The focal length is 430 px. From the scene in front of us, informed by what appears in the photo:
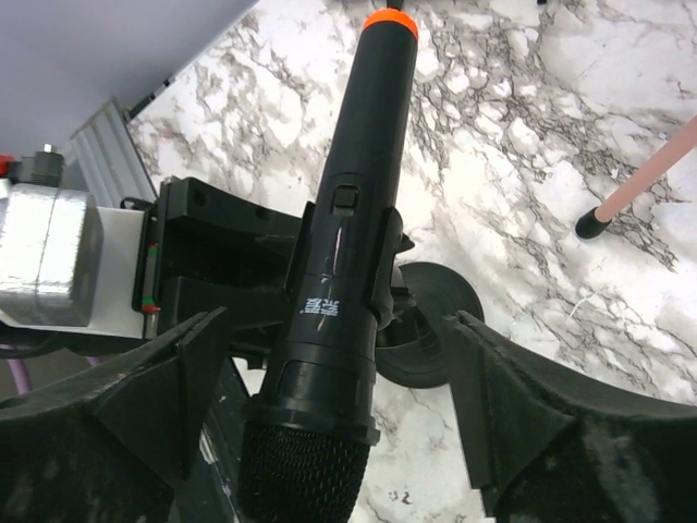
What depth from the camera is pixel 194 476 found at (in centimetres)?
43.6

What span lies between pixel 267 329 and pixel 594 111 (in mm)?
345

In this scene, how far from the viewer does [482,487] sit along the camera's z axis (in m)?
0.10

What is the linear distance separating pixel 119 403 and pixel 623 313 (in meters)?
0.36

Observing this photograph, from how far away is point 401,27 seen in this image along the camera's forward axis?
0.22 meters

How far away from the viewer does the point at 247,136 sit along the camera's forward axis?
1.688ft

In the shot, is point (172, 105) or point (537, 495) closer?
point (537, 495)

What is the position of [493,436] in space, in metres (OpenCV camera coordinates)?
(0.032, 0.038, 0.095)

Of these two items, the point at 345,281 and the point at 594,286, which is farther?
the point at 594,286

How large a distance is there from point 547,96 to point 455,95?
0.280 ft

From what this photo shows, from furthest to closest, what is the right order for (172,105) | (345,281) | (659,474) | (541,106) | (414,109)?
(172,105) > (414,109) > (541,106) > (345,281) > (659,474)

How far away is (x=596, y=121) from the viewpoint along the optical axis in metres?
0.37

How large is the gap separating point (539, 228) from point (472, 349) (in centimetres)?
29.7

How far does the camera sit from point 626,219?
34.7cm

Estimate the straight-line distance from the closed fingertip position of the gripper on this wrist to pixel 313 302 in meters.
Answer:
0.01

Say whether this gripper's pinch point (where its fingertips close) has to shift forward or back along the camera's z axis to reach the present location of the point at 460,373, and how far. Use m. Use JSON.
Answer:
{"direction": "back", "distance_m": 0.028}

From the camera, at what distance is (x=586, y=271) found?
1.148 ft

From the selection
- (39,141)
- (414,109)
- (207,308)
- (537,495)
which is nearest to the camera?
(537,495)

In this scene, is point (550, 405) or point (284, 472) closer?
point (550, 405)

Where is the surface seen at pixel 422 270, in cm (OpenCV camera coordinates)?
(6.4, 0.6, 38.8)

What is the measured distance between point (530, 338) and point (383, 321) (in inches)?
9.16

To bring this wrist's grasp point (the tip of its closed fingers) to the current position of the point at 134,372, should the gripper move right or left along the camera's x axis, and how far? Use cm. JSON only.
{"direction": "left", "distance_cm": 4.0}

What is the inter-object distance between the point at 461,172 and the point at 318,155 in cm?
15.8

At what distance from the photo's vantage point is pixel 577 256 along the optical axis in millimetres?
355

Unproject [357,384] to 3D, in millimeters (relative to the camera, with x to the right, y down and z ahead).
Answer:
(2, 41, 147)

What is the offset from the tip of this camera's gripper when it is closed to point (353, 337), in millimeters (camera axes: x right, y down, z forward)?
(6, 6, 2)

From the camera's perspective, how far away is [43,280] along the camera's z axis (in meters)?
0.13
